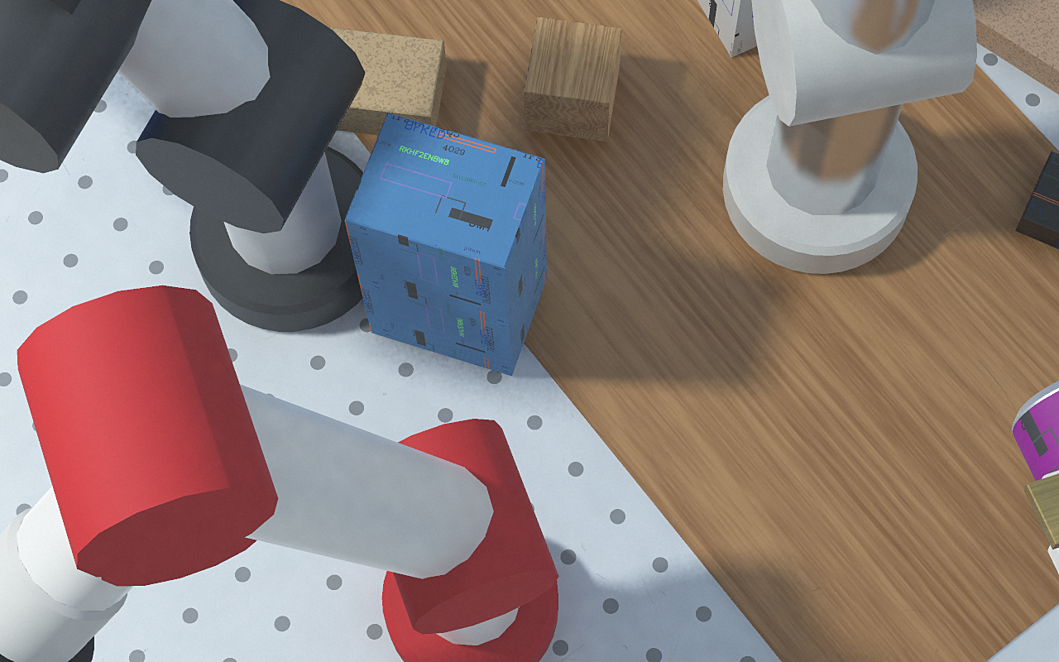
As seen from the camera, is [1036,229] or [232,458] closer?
[232,458]

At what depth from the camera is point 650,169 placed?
48.49 inches

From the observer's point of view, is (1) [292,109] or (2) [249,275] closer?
(1) [292,109]

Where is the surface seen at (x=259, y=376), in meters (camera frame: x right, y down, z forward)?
(-0.158, 0.027, 1.188)

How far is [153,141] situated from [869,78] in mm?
358

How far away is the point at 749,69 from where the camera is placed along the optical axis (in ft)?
4.119

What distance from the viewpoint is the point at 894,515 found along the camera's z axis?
45.33 inches

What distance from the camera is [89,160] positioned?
1.240 metres

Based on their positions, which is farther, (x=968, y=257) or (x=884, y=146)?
(x=968, y=257)

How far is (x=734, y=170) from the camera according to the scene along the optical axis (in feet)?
3.911

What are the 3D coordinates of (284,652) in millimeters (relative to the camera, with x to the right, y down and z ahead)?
(-136, 178, 1129)

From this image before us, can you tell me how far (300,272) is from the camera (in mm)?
1174

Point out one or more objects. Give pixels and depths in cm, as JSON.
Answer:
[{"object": "cube", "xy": [572, 79], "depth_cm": 119.7}]

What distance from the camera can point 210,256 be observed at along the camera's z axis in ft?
3.865

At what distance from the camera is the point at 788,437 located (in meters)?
1.169

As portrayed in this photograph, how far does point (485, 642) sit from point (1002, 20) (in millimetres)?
494

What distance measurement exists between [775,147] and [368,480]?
1.380 feet

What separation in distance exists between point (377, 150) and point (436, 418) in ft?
0.620
